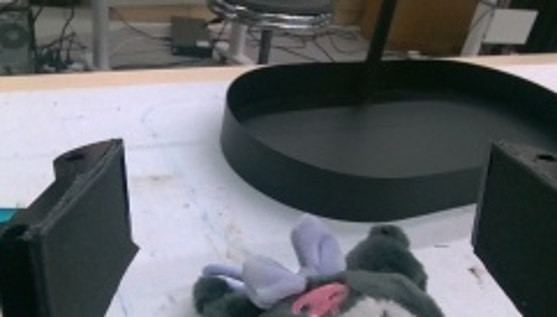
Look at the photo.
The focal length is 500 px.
pixel 511,65 depth estimate = 0.60 m
pixel 253,172 depth estimate = 0.29 m
pixel 130,283 depth estimate = 0.21 m
pixel 331,3 depth estimate = 1.24 m
